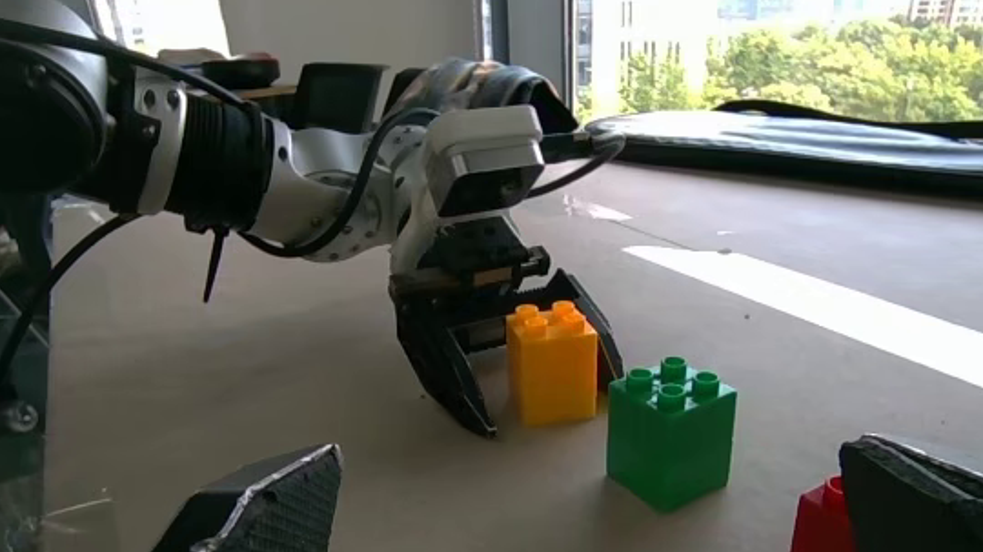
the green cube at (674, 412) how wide 42 millimeters.
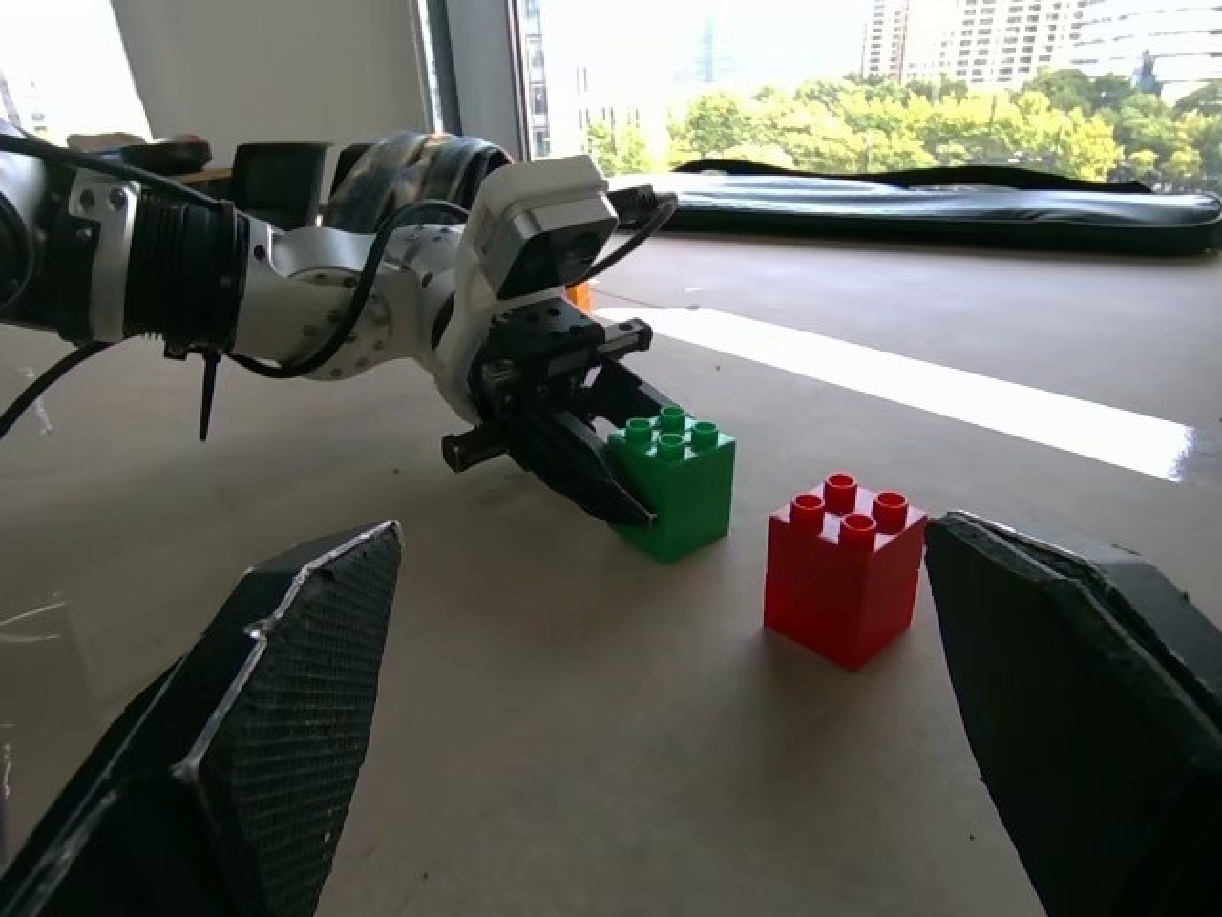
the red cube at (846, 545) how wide 41 millimeters.
